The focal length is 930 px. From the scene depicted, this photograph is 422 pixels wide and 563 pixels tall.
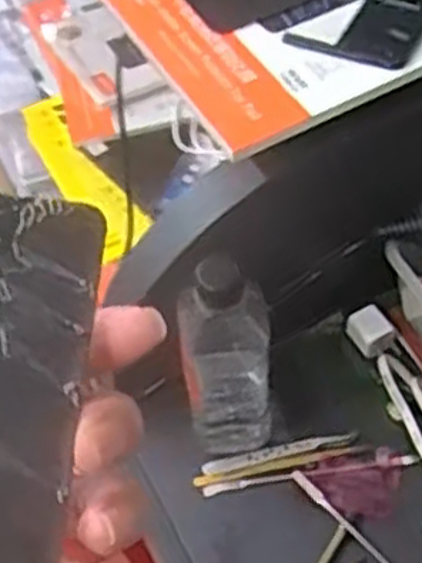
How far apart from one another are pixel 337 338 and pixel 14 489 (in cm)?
52.0

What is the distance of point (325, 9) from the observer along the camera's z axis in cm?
61.8

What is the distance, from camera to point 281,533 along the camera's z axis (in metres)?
0.656

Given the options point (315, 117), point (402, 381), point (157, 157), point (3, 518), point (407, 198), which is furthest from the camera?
point (157, 157)

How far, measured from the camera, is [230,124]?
571 millimetres

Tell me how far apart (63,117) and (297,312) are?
50.8 cm

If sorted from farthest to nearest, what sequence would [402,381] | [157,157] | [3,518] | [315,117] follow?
[157,157] → [402,381] → [315,117] → [3,518]

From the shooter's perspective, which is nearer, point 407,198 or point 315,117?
point 315,117

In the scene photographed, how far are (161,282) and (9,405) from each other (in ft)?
1.223

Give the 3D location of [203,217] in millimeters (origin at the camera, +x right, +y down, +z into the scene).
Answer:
(-5, -40, 600)

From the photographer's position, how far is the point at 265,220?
0.607 m

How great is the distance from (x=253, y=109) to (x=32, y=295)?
33.6 cm

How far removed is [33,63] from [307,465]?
1.330m

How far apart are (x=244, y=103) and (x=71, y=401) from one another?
1.178 feet

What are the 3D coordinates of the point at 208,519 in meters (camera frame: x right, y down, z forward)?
(-0.002, 0.174, 0.671)

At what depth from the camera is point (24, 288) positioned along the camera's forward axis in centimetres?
26.0

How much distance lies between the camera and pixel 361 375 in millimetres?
718

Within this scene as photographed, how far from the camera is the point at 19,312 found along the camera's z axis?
25.8 centimetres

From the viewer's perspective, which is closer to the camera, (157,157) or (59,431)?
(59,431)

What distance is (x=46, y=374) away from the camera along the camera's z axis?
0.251 metres

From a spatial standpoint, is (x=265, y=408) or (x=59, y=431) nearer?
(x=59, y=431)

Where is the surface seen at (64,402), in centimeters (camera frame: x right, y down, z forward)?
(-3.9, 3.2, 24.8)

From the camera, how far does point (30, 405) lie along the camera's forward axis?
0.248m
